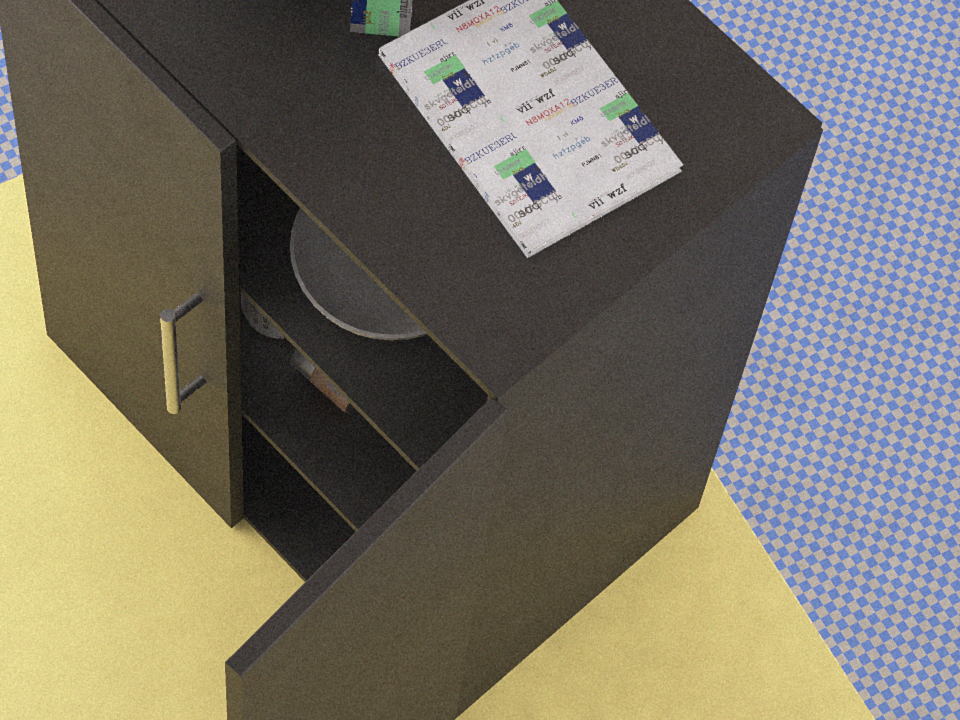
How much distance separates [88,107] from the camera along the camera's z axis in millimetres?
2138

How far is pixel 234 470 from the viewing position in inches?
96.99

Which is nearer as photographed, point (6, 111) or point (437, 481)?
point (437, 481)

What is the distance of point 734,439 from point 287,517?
93.6cm

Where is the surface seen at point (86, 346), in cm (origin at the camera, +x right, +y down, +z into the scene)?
(-33.3, -1.1, 255.5)

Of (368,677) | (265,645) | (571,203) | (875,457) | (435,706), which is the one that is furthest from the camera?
(875,457)

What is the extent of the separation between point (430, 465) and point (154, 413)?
0.67m

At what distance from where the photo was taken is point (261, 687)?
6.179 ft

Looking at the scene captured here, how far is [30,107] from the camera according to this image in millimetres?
2246

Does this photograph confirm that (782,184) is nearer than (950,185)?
Yes

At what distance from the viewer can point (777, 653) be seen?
2552 mm

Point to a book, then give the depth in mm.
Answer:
[530,115], 1998 mm

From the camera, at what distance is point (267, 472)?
2.58 m

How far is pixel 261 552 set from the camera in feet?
8.40

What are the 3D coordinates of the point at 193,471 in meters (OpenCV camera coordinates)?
(-0.241, 0.094, 2.544)

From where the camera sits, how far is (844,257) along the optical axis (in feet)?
11.47

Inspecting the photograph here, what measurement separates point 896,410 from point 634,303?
4.846ft

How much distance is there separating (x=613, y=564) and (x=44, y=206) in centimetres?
55.8
